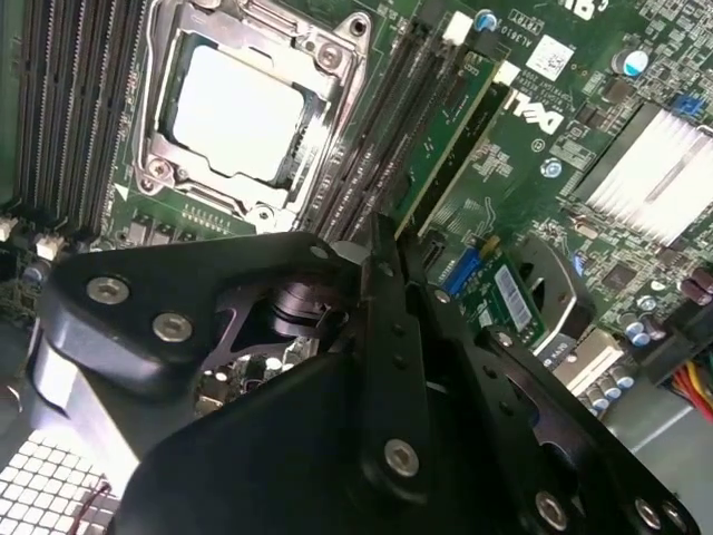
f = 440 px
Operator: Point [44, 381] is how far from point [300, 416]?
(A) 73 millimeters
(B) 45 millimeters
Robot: B
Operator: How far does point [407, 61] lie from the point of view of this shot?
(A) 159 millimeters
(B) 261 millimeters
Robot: A
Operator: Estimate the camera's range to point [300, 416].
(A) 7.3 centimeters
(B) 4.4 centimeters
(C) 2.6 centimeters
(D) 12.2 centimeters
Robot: A
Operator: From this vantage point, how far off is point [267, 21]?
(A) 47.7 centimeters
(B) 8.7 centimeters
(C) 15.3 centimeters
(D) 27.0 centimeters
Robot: C
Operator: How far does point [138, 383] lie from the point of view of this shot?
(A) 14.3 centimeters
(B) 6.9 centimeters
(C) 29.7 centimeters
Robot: B
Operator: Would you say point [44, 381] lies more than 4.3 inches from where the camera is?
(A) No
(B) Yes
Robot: A
